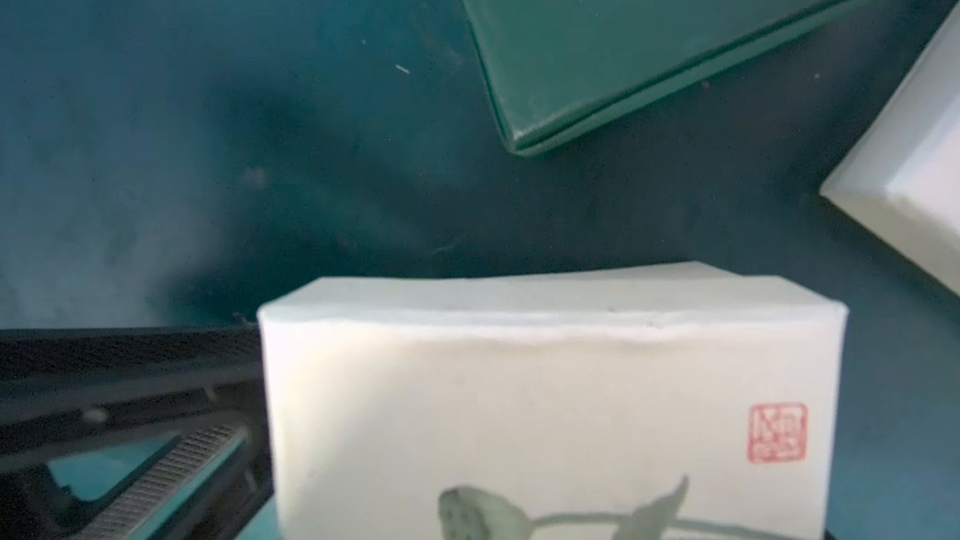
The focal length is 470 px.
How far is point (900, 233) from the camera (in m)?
0.098
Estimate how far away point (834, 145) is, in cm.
11.5
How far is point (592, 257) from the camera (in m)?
0.124
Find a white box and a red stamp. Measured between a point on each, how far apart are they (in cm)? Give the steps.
White box: pixel (587, 395), depth ~ 7.1 cm
Red stamp: pixel (776, 443), depth ~ 7.2 cm
Difference in the image plane ~ 3.0 cm
Depth difference = 7.2 - 7.1 = 0.1 cm
Straight-line distance = sqrt(difference in the image plane**2 + depth difference**2) = sqrt(3.0**2 + 0.1**2) = 3.0 cm
